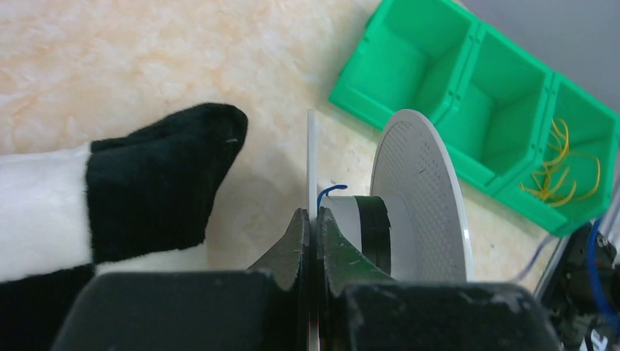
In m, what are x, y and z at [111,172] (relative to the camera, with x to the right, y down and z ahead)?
(-0.118, -0.002, 0.181)

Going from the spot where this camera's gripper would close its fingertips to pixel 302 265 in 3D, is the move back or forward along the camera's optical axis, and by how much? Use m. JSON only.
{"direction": "back", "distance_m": 0.063}

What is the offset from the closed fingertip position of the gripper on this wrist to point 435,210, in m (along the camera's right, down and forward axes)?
(0.063, -0.001, 0.015)

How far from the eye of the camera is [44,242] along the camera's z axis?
0.480 ft

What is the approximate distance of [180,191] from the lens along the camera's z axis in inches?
8.08

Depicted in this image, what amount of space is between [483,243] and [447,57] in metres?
0.25

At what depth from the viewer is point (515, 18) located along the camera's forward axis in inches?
20.80

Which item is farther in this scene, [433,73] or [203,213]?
[433,73]

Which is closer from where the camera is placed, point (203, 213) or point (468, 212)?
point (203, 213)

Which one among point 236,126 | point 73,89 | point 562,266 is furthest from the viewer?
point 562,266

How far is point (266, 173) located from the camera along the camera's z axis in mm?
358

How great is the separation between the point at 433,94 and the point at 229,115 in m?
0.25

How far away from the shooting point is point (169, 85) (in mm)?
349

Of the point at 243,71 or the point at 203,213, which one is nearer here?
the point at 203,213

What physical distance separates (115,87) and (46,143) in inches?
3.35

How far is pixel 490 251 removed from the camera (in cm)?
41.8

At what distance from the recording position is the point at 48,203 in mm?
157

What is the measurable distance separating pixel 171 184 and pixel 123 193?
0.094 feet

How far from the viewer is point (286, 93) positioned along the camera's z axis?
1.264 ft

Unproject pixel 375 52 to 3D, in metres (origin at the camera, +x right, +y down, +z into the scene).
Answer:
(0.083, -0.170, 0.433)

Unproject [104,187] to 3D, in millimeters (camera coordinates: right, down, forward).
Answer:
(-116, 7, 173)

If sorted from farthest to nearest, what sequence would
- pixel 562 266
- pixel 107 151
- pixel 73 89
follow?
pixel 562 266
pixel 73 89
pixel 107 151

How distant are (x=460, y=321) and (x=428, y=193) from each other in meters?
0.15

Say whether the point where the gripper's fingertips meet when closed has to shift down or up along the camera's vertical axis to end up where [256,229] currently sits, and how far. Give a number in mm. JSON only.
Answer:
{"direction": "down", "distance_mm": 39}

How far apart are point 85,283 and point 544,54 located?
2.260 ft

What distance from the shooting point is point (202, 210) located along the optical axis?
0.773 ft

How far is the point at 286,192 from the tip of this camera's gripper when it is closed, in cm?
21.2
